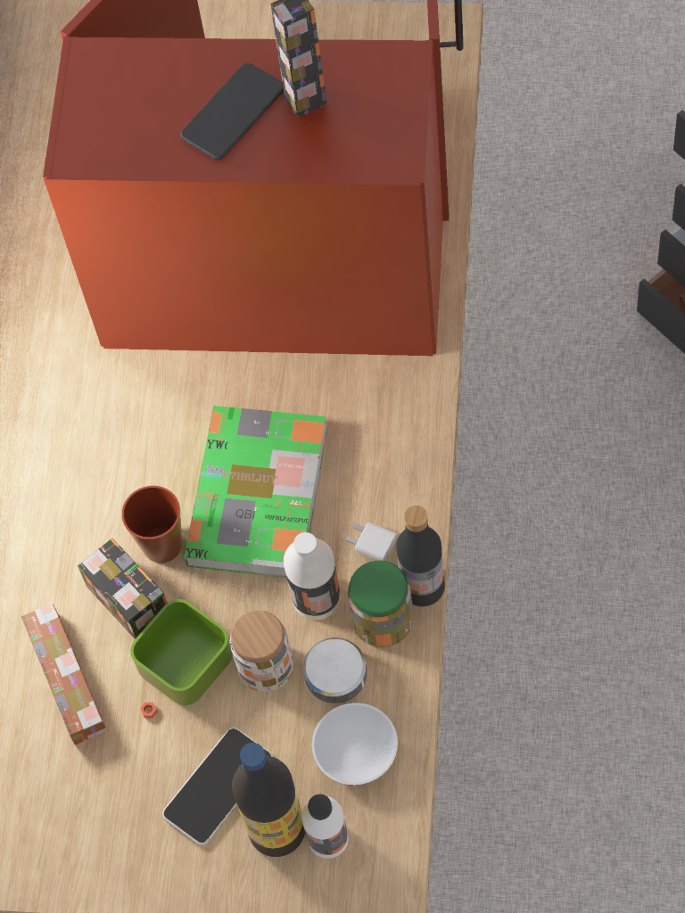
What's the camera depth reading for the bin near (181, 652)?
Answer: 3.06 m
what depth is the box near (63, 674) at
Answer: 3.02 m
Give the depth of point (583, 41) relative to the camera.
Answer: 4.44 m
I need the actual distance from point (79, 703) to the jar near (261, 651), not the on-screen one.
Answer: 0.27 m
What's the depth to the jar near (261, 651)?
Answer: 2.93 m
